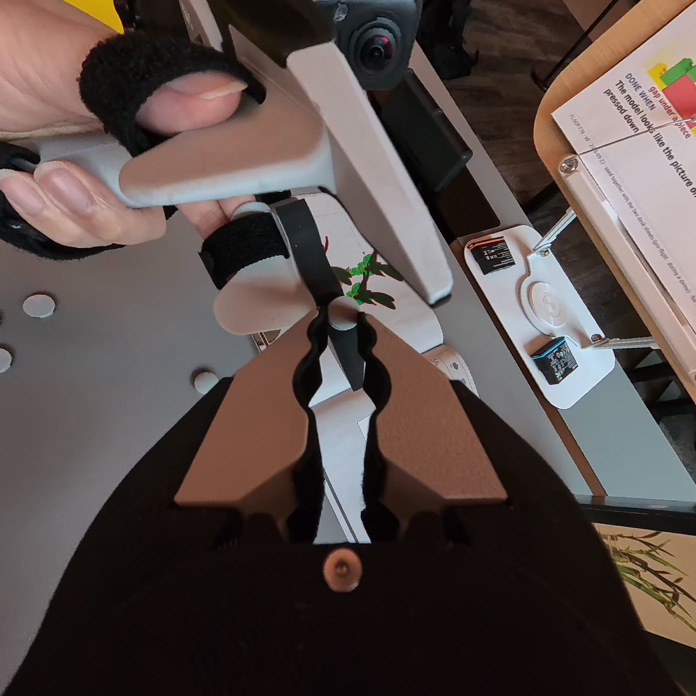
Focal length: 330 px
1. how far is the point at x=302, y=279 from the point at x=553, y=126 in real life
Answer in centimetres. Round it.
About 28 cm apart.
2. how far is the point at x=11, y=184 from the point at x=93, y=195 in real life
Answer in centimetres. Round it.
About 2 cm apart.
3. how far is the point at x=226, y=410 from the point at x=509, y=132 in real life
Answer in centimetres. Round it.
About 257 cm apart.
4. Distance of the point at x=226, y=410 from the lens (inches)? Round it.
Somewhere near 3 in.
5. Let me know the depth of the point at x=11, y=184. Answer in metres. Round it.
The camera is 0.10 m from the point at x=11, y=184.
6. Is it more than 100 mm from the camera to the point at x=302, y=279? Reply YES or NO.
YES.
